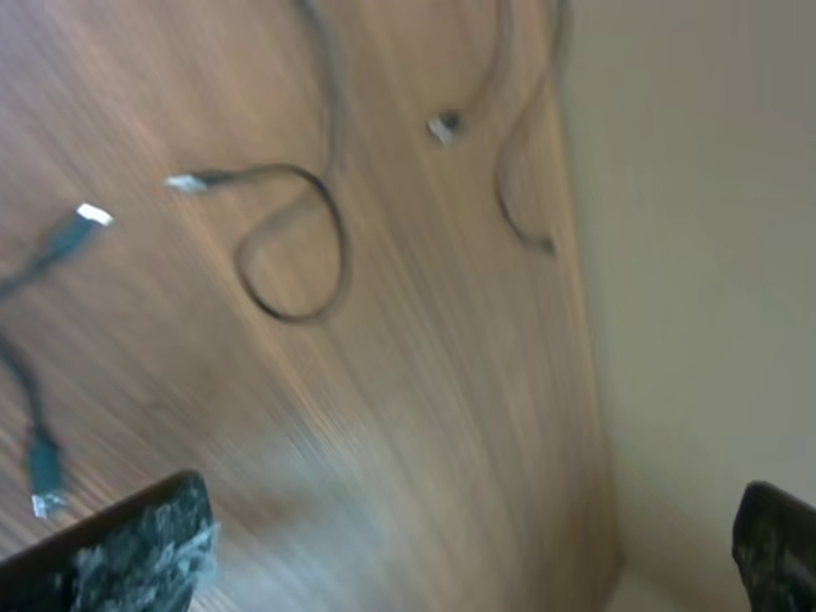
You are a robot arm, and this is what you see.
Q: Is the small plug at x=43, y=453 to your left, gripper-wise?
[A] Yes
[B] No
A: [A]
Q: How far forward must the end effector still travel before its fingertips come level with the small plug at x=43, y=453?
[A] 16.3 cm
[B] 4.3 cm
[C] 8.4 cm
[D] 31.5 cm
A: [A]
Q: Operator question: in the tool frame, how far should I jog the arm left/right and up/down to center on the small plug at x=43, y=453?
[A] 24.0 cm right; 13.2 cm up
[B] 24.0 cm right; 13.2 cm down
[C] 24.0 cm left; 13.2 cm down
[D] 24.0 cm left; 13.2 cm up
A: [C]
